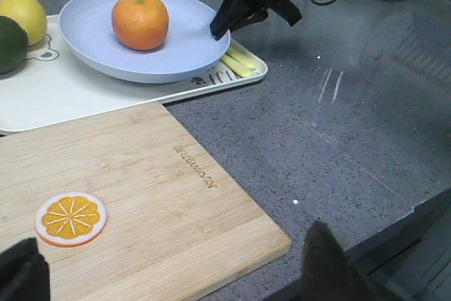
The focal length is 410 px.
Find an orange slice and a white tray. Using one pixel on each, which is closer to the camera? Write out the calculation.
Orange slice: at (70, 219), depth ≈ 33.8 cm
White tray: at (55, 89), depth ≈ 50.0 cm
Depths: 33.8 < 50.0
Closer to the camera: orange slice
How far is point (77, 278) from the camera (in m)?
0.304
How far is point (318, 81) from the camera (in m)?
0.577
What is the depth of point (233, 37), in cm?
66.0
